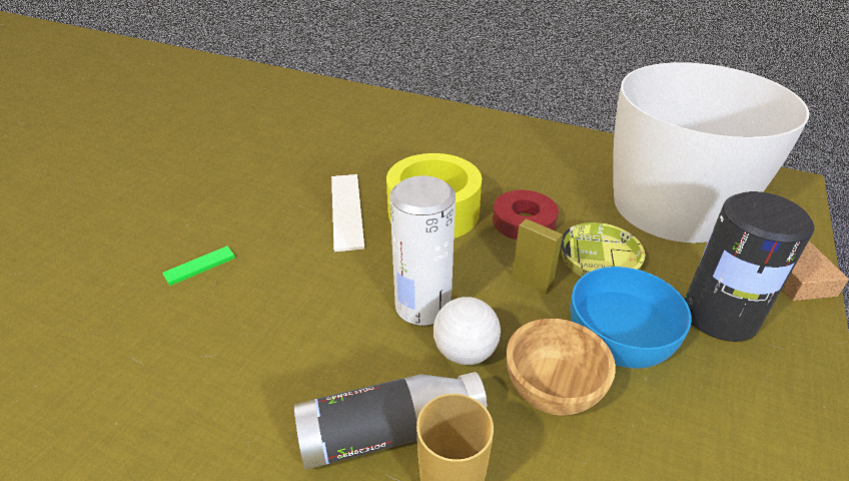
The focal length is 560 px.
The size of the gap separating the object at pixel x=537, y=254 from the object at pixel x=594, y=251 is 3.1 centimetres.
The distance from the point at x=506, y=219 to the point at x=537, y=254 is 9.1 centimetres.
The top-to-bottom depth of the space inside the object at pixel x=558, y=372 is 3.2 centimetres.
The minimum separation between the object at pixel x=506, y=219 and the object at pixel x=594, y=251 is 1.7 centimetres.
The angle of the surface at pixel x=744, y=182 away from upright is 7 degrees.
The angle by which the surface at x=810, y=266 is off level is 0 degrees.
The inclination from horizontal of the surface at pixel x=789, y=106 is 88 degrees.
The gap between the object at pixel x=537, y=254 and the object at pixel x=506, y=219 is 5.1 centimetres.
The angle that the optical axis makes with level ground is 39 degrees.
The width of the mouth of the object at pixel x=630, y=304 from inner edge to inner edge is 9.7 centimetres.
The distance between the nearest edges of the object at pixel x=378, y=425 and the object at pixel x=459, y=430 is 0.7 centimetres.
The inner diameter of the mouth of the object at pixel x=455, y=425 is 4.6 centimetres.
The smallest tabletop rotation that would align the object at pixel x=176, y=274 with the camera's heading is 52 degrees.
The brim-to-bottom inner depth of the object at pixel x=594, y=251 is 1.0 centimetres.
